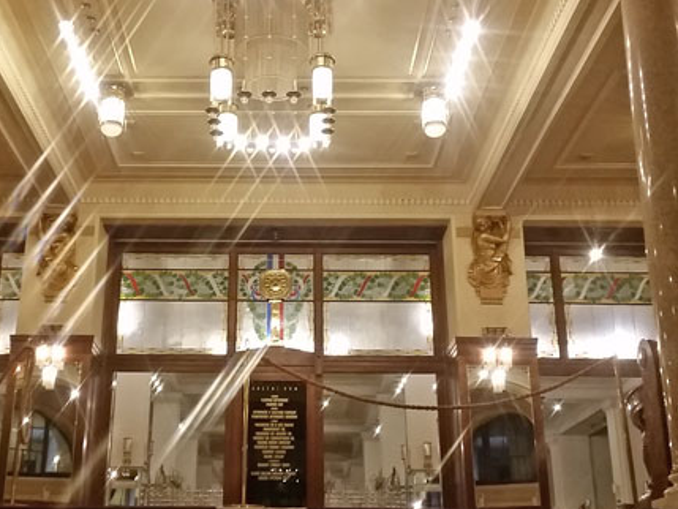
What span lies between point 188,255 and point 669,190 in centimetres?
776

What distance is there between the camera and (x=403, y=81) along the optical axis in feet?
35.4

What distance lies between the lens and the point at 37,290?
12.2 metres

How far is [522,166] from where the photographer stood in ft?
37.0

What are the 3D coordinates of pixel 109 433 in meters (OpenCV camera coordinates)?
(-2.81, 2.20, 12.11)

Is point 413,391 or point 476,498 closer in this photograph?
point 476,498

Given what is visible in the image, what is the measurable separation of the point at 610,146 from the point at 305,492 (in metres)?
5.29

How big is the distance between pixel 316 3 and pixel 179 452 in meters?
7.26

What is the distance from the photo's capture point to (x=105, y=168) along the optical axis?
488 inches

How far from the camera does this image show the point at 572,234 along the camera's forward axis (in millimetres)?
12825

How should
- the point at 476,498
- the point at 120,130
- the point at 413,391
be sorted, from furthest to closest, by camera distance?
the point at 413,391 → the point at 476,498 → the point at 120,130

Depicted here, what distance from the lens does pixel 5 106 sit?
9.68 meters

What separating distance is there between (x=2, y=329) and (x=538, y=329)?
6.76 meters

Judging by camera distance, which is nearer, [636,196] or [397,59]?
[397,59]

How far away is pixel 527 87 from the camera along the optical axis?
32.0ft

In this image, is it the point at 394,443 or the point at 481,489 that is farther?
the point at 394,443

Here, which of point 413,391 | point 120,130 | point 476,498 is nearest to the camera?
point 120,130

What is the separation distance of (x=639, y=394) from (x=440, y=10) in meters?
4.19

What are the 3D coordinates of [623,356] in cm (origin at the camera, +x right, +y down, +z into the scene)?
(355, 127, 1268)

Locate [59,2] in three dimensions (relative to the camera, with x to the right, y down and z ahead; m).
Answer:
(-2.53, -2.28, 8.81)

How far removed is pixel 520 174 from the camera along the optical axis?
37.7 feet

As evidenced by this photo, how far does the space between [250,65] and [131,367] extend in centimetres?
531

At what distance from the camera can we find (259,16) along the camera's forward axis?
27.7 ft
